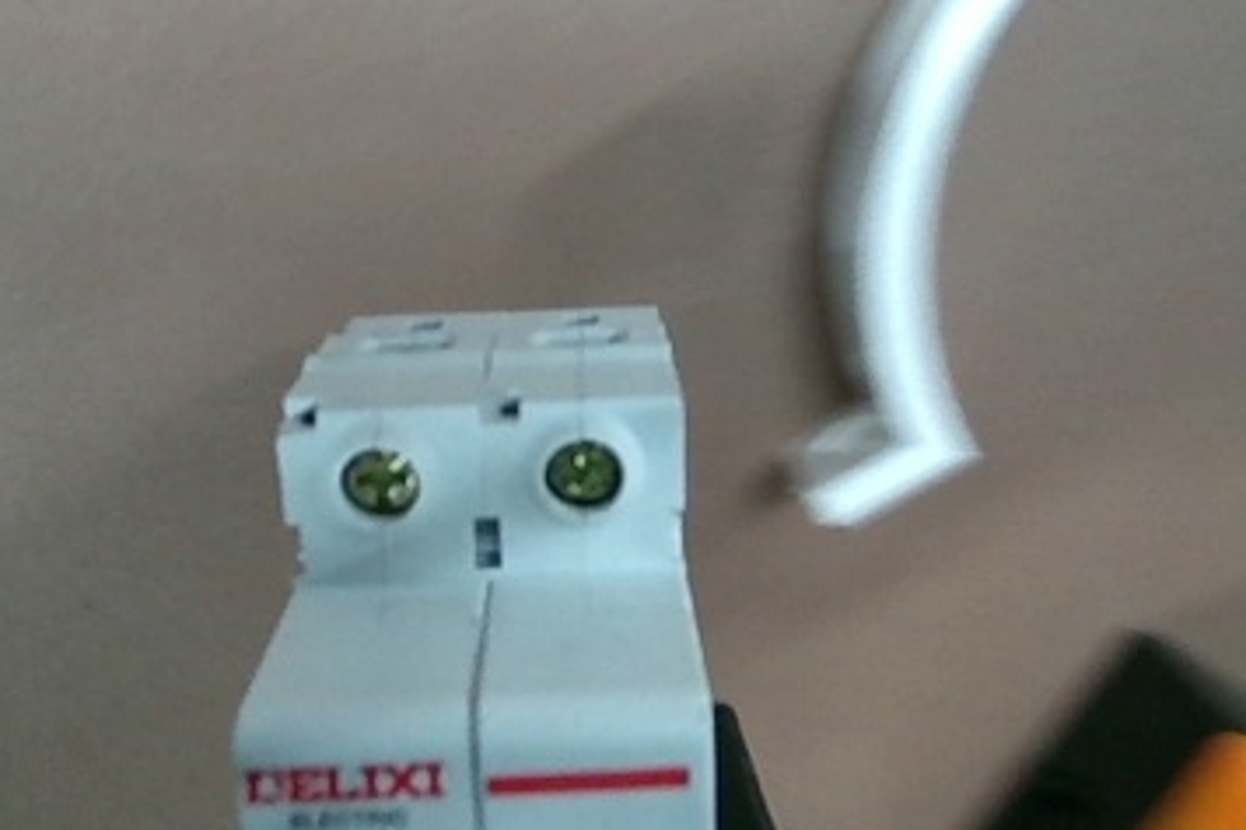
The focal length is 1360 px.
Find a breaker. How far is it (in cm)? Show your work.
Location: (474, 726)
Endpoints: (238, 717), (707, 709)
Apparent span = √((707 − 238)² + (717 − 709)²) = 469 px
Physical span ≈ 3.6 cm
Distance from the camera = focal length × physical span / apparent span = 1360 × 3.6 / 469 = 10.4 cm
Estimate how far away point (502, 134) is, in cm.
18.7
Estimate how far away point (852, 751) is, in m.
0.216
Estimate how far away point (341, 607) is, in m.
0.118
